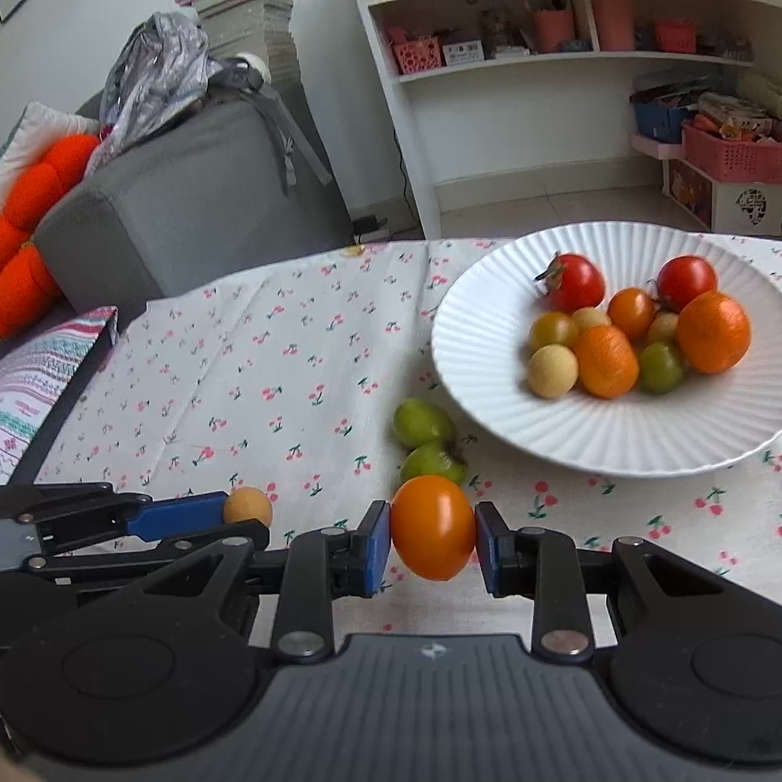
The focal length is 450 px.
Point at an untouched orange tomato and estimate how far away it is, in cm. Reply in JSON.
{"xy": [434, 520], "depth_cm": 12.9}
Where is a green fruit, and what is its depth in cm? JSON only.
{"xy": [420, 421], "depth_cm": 23.0}
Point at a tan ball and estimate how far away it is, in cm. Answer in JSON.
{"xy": [246, 503], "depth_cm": 19.3}
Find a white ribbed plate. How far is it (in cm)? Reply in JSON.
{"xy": [717, 419], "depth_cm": 17.8}
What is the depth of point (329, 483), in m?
0.238
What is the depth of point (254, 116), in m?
0.657
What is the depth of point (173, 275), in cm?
48.1
